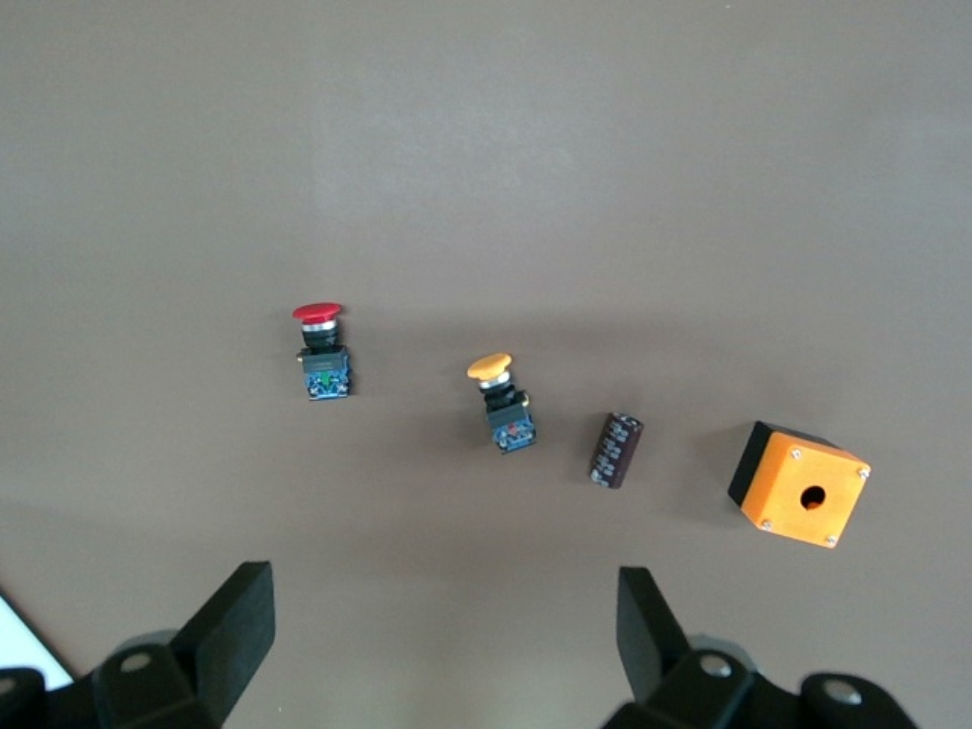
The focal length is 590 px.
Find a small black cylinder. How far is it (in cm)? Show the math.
Position in the image: (615, 451)
Edges: (602, 484), (627, 414)
Apparent span = √((627 − 602)² + (484 − 414)²) = 74 px
True span ≈ 6.5 cm
Distance = focal length × true span ÷ apparent span = 590 × 6.5 ÷ 74 = 51.8 cm
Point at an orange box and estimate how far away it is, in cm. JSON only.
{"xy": [801, 485], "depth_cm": 47.6}
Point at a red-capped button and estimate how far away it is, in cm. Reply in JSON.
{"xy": [321, 353], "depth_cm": 48.8}
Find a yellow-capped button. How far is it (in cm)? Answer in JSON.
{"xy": [501, 403], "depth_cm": 49.9}
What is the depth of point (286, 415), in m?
0.528
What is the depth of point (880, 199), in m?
0.485
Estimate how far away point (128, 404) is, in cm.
52.5
